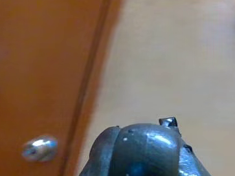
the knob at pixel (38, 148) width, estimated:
0.054 m
